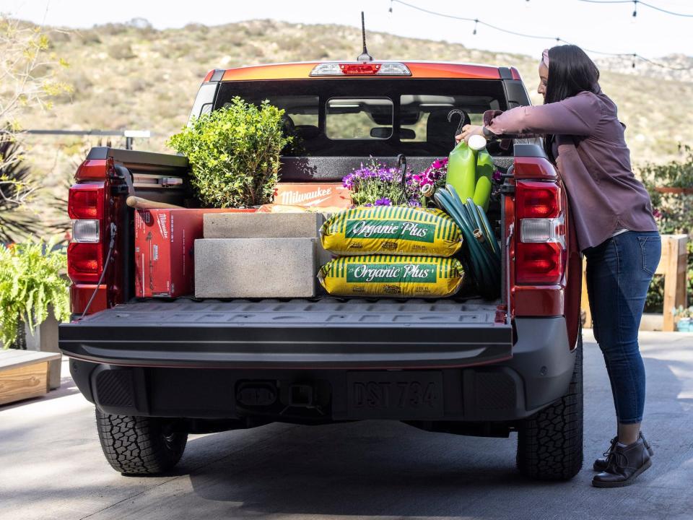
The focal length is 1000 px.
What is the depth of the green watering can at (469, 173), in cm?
469.9
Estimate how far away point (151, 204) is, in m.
4.305
